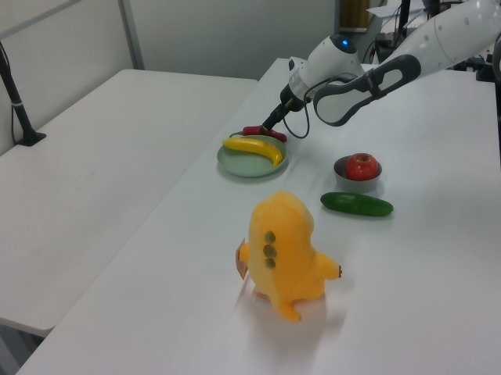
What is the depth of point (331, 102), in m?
1.088
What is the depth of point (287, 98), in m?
1.257
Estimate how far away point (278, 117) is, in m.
1.271
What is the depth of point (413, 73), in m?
0.993
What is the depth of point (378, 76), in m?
1.021
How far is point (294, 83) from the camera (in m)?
1.217
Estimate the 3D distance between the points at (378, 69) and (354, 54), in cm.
12.6
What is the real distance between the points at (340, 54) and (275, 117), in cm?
25.0
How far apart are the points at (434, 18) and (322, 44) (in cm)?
25.8
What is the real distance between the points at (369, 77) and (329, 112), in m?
0.121
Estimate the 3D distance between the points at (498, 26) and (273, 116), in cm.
56.1
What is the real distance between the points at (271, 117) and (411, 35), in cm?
41.5
